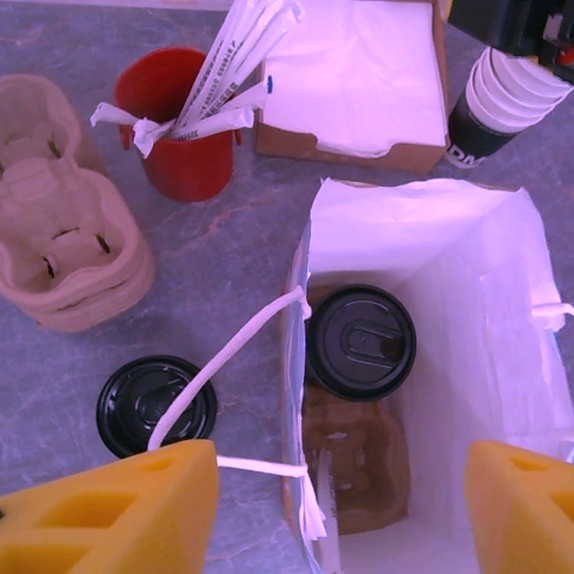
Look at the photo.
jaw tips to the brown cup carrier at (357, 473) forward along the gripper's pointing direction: 259 millimetres
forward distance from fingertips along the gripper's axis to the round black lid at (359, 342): 229 millimetres
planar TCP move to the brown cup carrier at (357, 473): 17 millimetres right, then 284 millimetres down
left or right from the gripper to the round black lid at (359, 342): Right
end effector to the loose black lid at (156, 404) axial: 239 millimetres
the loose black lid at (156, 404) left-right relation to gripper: Left
